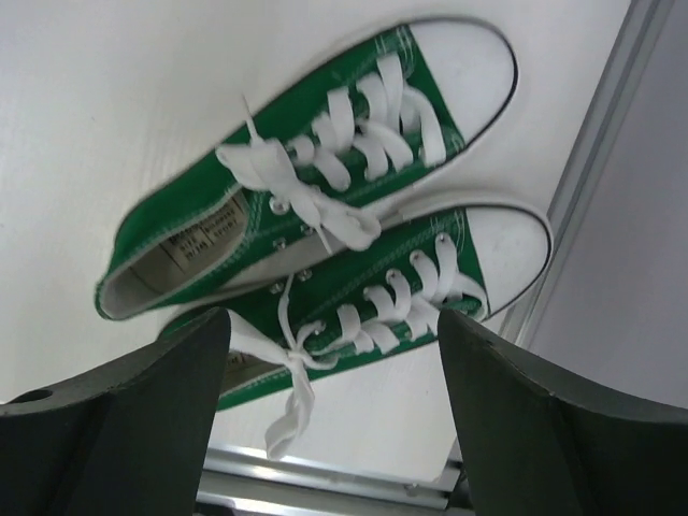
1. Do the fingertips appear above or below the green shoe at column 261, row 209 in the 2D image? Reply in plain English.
In the 2D image, the fingertips are below the green shoe at column 261, row 209.
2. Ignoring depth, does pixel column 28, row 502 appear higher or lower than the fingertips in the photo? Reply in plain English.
Pixel column 28, row 502 is lower in the photo.
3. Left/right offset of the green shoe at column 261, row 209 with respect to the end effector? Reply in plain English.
0.034m to the left.
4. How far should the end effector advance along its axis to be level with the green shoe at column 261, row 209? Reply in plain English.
Approx. 0.064m.
